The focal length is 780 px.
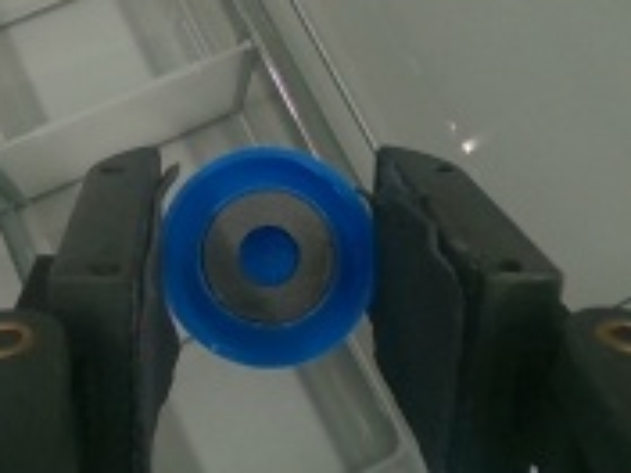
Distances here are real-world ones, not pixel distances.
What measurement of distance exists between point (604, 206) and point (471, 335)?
0.155 m

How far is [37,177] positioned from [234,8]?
60 millimetres

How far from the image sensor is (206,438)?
18.7 cm

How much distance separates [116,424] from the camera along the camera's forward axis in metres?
0.065

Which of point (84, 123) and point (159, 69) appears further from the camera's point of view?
point (159, 69)

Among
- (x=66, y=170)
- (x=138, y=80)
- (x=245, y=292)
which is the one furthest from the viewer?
(x=138, y=80)

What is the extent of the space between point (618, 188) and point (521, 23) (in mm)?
51

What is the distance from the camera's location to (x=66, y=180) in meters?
0.186

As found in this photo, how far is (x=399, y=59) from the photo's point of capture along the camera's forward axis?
0.212 m

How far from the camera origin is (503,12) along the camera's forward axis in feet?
0.723

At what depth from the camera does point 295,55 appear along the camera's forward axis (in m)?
0.207

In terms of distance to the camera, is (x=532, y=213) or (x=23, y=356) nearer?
(x=23, y=356)

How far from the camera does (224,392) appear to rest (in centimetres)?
18.9

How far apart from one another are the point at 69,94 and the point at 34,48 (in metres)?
0.017

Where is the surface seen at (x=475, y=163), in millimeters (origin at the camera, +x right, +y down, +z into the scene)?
(41, -20, 210)

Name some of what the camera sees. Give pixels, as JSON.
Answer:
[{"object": "little blue ring-shaped spool", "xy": [267, 256]}]

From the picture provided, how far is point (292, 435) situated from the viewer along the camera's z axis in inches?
7.52

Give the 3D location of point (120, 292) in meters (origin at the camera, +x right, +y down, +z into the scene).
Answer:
(-0.016, 0.005, 0.063)
